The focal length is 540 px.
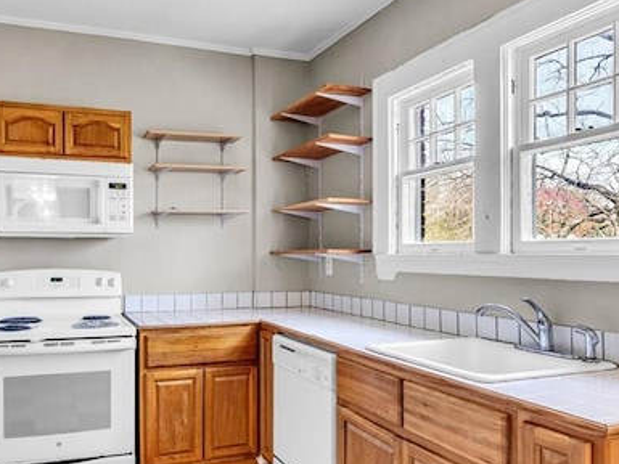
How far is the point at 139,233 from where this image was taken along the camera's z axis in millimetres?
3303

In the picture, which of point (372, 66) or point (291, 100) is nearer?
point (372, 66)

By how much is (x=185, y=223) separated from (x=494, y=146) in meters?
1.92

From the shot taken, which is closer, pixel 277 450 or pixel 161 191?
pixel 277 450

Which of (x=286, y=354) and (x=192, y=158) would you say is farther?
(x=192, y=158)

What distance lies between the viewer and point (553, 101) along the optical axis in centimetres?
219

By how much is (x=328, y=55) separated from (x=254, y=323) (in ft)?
5.95

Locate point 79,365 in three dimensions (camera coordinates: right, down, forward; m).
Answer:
(-1.12, 0.65, 2.50)

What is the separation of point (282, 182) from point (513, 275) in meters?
1.87

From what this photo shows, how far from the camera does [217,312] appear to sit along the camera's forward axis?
10.8ft

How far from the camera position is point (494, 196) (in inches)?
91.7

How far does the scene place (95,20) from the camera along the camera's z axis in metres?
3.12

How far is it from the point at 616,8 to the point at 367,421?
1621mm

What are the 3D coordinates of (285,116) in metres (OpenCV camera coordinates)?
(-0.17, -0.75, 3.60)

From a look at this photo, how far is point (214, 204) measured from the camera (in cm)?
353

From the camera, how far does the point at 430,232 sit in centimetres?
283

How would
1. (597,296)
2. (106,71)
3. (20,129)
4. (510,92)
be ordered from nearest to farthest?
(597,296) → (510,92) → (20,129) → (106,71)

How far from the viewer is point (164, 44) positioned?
3.43m

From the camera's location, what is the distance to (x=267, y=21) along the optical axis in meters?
3.25

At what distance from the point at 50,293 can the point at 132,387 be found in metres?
0.83

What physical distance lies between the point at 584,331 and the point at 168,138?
2.48 m

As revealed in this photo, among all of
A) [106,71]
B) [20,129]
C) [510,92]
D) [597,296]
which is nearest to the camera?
[597,296]

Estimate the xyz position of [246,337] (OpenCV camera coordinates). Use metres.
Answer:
(-0.35, 0.58, 2.91)
